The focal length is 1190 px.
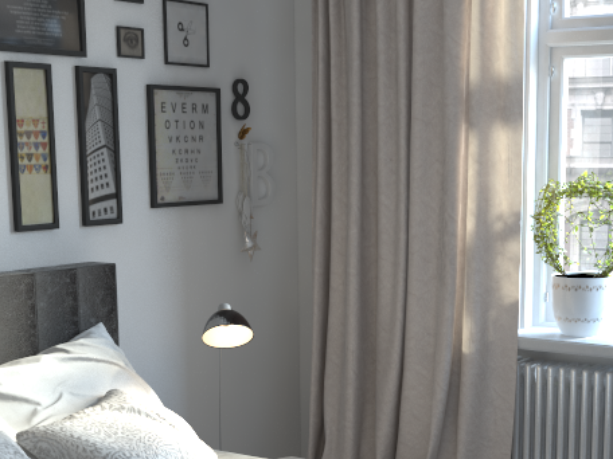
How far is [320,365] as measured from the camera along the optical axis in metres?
4.47

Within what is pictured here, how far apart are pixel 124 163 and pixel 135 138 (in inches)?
3.8

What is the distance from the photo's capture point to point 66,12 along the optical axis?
3839 millimetres

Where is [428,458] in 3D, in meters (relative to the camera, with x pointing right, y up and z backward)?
(0.43, -0.81, -4.15)

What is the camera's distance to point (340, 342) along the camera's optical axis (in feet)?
14.5

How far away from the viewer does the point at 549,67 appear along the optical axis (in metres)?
4.27

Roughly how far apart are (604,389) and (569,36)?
4.05 ft

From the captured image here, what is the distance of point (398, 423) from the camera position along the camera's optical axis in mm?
4354

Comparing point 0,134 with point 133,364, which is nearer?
point 0,134

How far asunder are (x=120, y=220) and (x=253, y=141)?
78cm

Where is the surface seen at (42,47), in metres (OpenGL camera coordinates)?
(-0.80, 0.54, -3.76)

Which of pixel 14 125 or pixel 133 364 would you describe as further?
pixel 133 364

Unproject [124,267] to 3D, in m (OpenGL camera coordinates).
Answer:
(-0.61, -0.13, -4.07)

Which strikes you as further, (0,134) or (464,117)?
(464,117)

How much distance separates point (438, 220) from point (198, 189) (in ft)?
2.86

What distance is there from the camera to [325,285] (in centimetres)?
448

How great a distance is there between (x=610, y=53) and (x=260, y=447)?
2003 millimetres

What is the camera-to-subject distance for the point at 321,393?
4.50 m

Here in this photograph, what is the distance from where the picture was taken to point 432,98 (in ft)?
13.7

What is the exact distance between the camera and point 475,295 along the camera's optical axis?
13.4 feet

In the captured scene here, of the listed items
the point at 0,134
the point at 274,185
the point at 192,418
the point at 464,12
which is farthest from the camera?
the point at 274,185

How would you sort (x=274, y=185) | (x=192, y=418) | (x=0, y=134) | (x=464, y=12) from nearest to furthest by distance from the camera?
(x=0, y=134)
(x=464, y=12)
(x=192, y=418)
(x=274, y=185)

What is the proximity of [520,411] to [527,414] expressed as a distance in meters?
0.06
